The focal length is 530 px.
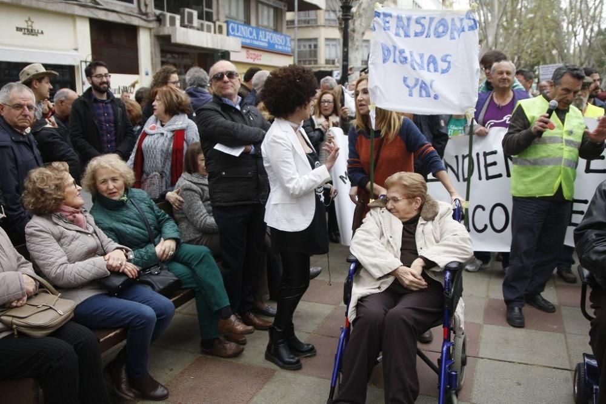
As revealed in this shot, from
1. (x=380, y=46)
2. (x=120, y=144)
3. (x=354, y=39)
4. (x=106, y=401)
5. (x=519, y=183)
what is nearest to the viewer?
(x=106, y=401)

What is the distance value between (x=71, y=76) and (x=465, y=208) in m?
17.1

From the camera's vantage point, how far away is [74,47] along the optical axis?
58.6 ft

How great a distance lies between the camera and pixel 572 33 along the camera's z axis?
89.2ft

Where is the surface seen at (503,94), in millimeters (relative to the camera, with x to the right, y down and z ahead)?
(2111, -1137, 5609)

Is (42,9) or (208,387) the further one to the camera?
(42,9)

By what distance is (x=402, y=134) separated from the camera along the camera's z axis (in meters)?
3.92

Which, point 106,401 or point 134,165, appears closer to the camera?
point 106,401

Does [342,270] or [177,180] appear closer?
[177,180]

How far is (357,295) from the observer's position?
310cm

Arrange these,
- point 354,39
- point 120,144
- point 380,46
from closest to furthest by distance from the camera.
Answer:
point 380,46 < point 120,144 < point 354,39

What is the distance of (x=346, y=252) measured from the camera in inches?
256

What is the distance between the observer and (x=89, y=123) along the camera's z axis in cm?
548

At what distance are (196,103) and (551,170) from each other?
11.9 ft

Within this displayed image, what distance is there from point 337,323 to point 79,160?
272 centimetres

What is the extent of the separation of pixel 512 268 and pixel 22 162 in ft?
12.8

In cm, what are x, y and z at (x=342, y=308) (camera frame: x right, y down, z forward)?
(34, 94, 470)

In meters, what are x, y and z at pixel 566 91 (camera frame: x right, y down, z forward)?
(2.06, -0.87, 4.17)

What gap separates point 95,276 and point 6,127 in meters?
1.46

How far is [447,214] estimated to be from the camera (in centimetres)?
329

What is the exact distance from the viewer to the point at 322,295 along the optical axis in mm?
5031

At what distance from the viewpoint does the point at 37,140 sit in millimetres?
4523

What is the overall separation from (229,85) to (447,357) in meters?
2.38
